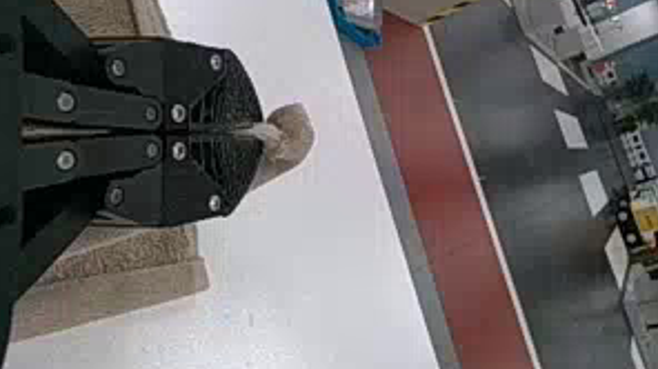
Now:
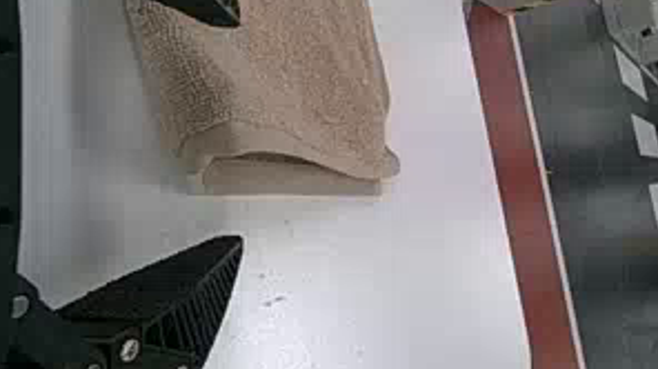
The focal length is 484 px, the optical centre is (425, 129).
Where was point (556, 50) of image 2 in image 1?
[475, 55]
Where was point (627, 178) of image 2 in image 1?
[558, 172]
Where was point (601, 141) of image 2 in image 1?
[529, 139]
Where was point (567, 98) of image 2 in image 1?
[491, 102]
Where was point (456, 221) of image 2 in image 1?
[340, 278]
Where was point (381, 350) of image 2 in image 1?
out of view
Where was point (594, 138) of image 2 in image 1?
[522, 138]
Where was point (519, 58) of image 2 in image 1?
[438, 67]
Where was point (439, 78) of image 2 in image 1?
[304, 104]
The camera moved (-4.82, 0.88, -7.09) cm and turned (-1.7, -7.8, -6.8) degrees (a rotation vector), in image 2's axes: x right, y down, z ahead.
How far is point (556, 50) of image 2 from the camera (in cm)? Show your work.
Same point in image 1: (475, 55)
Lens distortion: small
Corrected for the turn = (475, 55) rotated by (1.7, 7.8, 6.8) degrees = (553, 49)
Parallax in x = 553 - 556 = -3 px, too small to triangulate
Depth ≈ 399.1 cm
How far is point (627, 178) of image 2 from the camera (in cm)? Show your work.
Same point in image 1: (558, 172)
Lens distortion: small
Corrected for the turn = (558, 172) rotated by (1.7, 7.8, 6.8) degrees = (626, 179)
Parallax in x = 626 - 627 = -1 px, too small to triangulate
Depth ≈ 519.6 cm
